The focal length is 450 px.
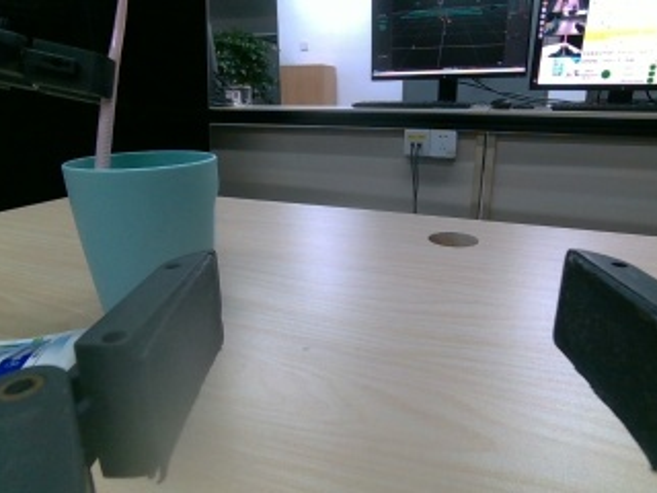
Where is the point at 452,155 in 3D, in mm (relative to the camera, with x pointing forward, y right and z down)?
(1391, 393, -289)

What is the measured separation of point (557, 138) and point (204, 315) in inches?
56.53

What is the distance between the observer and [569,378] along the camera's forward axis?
0.720 ft

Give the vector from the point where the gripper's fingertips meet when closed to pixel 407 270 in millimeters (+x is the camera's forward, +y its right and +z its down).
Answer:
(254, 51, 13)

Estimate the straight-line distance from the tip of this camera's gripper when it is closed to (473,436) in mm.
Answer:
114

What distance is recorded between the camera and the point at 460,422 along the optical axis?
7.60 inches

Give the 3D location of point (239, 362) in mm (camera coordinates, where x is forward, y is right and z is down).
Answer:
(243, -48, 62)

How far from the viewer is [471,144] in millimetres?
1386

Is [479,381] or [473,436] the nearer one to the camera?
[473,436]

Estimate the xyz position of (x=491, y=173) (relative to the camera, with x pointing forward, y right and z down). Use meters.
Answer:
(1.398, 0.521, -0.233)

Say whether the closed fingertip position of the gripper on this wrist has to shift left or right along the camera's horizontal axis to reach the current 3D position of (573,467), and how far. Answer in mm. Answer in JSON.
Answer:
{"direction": "right", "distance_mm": 81}

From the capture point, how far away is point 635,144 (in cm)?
121.7

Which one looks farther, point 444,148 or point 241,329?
point 444,148

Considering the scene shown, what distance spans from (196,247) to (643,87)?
1628mm

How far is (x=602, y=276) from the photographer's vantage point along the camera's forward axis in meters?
0.081

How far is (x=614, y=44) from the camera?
137.2 centimetres

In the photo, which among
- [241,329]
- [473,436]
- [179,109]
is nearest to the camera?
[473,436]

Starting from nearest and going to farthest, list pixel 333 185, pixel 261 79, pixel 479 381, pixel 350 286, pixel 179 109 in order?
pixel 479 381
pixel 350 286
pixel 179 109
pixel 333 185
pixel 261 79

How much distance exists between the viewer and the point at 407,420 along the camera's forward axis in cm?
19.6

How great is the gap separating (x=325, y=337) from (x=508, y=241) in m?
0.251

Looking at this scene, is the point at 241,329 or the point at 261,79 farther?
the point at 261,79

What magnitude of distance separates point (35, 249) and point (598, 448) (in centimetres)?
47.2

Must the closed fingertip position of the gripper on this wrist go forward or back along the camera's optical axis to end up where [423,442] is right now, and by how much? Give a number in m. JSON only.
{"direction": "forward", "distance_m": 0.071}

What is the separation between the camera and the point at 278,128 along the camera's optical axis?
5.299 feet

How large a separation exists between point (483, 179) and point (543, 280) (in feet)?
3.737

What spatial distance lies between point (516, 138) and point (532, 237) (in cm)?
102.0

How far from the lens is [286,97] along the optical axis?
3.137 m
